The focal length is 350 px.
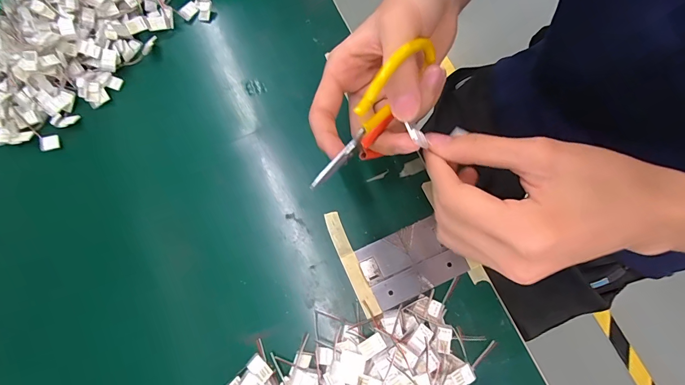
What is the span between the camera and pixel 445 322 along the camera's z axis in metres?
0.26

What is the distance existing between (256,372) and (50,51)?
1.097 ft

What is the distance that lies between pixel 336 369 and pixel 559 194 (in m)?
0.18

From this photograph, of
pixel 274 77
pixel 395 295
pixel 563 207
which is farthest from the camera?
pixel 274 77

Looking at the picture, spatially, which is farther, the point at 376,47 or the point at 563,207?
the point at 376,47

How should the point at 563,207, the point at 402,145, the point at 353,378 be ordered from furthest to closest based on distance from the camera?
the point at 353,378 → the point at 402,145 → the point at 563,207

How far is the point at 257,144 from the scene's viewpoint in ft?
1.04

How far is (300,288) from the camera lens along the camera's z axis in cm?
27.8

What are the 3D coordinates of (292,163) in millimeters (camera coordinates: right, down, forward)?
(-44, -25, 308)

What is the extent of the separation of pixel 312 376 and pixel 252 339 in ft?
0.18

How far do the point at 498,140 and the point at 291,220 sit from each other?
0.557ft

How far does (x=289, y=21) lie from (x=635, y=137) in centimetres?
34.5

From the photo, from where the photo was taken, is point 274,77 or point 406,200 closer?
point 406,200

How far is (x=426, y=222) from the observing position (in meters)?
0.28

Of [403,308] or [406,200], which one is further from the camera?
[406,200]

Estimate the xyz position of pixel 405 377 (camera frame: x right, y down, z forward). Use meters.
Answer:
(0.042, 0.124, 0.235)

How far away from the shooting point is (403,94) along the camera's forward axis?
0.21 meters

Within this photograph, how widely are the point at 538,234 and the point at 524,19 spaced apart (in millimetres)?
498

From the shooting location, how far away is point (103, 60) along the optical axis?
330 millimetres

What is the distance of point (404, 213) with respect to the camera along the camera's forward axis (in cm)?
29.1

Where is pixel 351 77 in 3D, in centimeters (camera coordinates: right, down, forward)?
(0.6, -8.0, 24.6)

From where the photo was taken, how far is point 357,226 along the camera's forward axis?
290 millimetres

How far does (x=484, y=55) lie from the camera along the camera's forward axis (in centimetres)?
57.0
